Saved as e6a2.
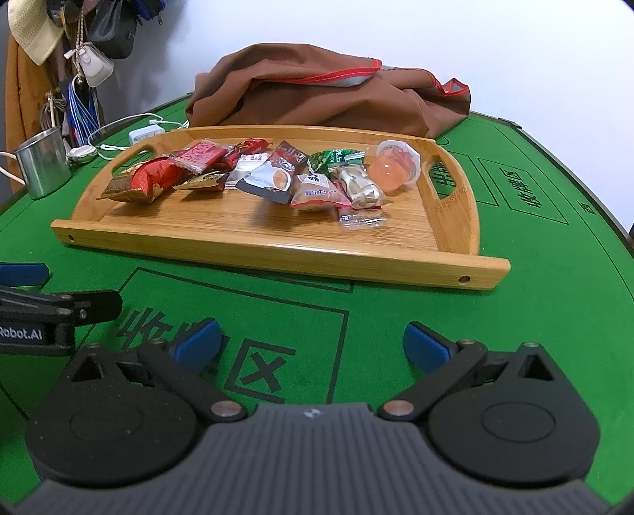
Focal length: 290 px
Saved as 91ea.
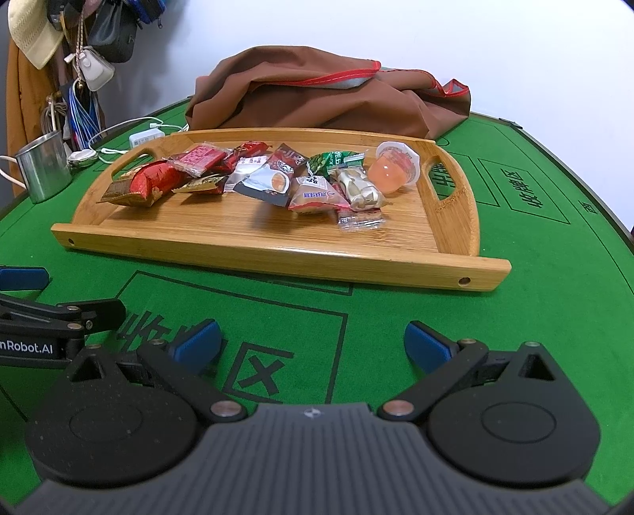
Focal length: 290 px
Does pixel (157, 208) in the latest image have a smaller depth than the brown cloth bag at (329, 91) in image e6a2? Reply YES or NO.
YES
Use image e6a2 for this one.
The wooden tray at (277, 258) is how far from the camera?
0.183m
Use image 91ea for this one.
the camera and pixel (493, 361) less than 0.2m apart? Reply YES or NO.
YES
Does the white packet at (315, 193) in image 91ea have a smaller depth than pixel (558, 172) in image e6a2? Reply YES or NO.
YES
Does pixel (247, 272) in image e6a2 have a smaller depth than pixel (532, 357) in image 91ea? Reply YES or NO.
NO
